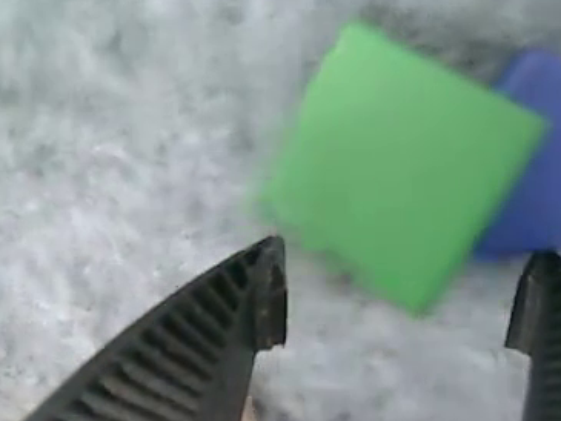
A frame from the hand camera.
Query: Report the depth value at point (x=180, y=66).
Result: 12.2 centimeters
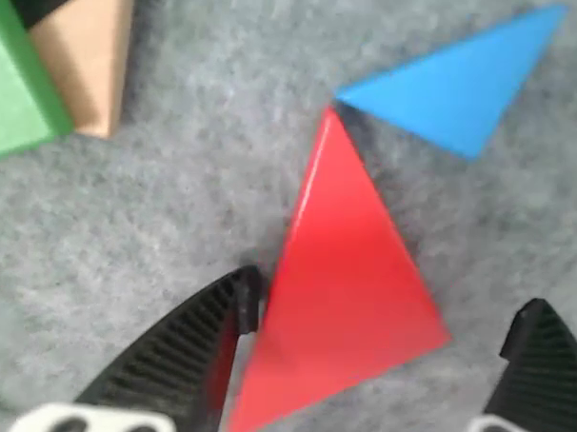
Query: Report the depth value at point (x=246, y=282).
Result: 10.9 centimeters
